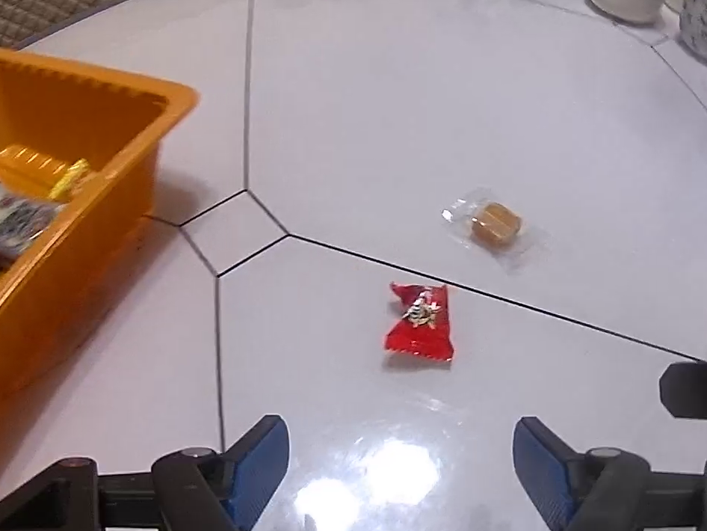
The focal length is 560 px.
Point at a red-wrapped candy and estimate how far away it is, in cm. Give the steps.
Position in the image: (423, 332)
Edges: (418, 355), (420, 286)
Apparent size = √((420 − 418)² + (355 − 286)²) = 69 px
True size ≈ 3.2 cm
Distance from the camera = focal length × true size / apparent size = 560 × 3.2 / 69 = 26.0 cm
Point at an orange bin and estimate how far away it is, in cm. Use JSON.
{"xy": [16, 119], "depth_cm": 30.8}
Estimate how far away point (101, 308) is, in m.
0.26
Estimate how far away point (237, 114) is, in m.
0.35
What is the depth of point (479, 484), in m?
0.22
